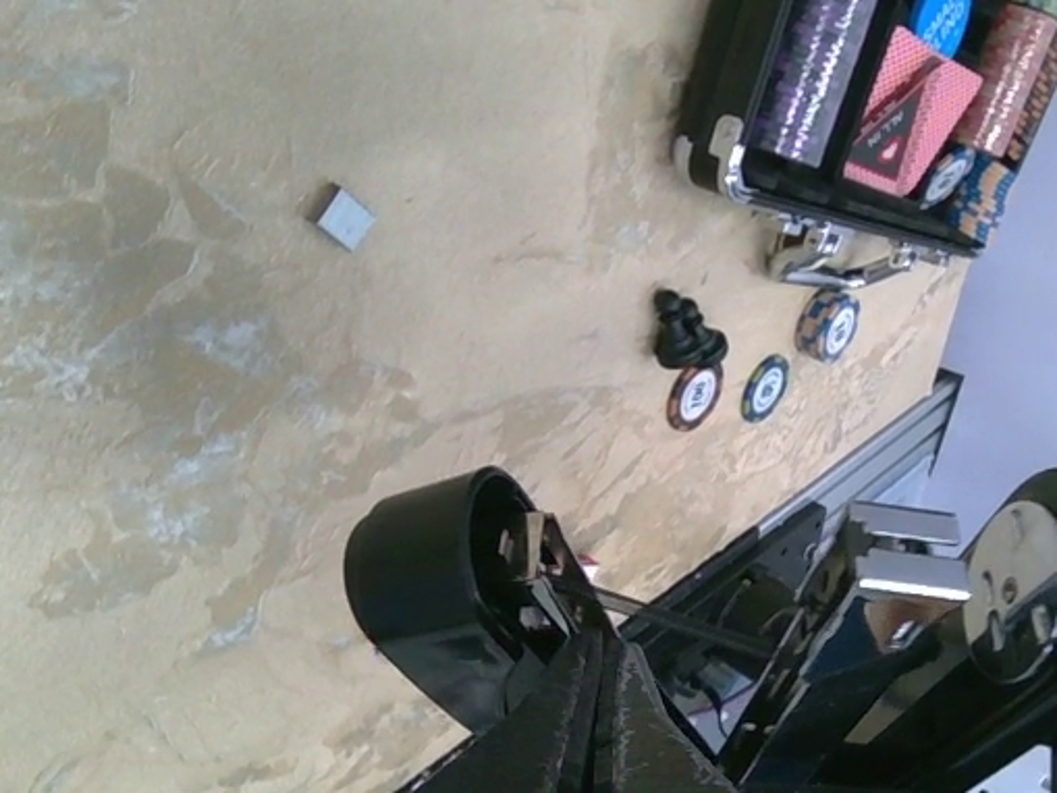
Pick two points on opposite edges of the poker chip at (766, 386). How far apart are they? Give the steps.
Actual span ≈ 3.9 cm
Endpoints: (749, 422), (781, 358)
Span in the image = √((781 - 749)² + (422 - 358)²) = 72 px
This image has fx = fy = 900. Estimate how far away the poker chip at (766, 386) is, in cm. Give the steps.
Distance = focal length · actual span / span in the image = 900 · 3.9 / 72 = 48.8 cm
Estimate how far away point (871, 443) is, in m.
0.662
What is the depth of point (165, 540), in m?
0.259
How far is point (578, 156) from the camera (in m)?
0.311
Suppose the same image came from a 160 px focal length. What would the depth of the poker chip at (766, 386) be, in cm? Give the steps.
Distance = focal length · actual span / span in the image = 160 · 3.9 / 72 = 8.7 cm
